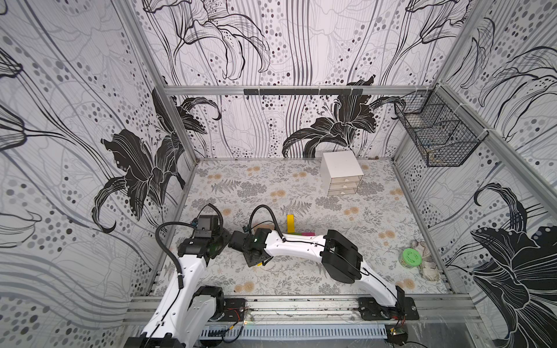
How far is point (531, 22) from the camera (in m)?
0.584
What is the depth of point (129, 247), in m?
0.770
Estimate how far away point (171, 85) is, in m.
0.932
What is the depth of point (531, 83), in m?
0.586
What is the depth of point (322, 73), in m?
0.904
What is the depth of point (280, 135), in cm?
115.8
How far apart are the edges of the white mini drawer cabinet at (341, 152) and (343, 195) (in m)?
0.217
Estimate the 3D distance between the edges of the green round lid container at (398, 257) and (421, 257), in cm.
8.4
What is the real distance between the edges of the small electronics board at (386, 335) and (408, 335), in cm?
7.4
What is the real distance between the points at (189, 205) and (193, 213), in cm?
5.4
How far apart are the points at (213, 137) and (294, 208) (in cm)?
58.9
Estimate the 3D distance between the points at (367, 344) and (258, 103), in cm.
103.2
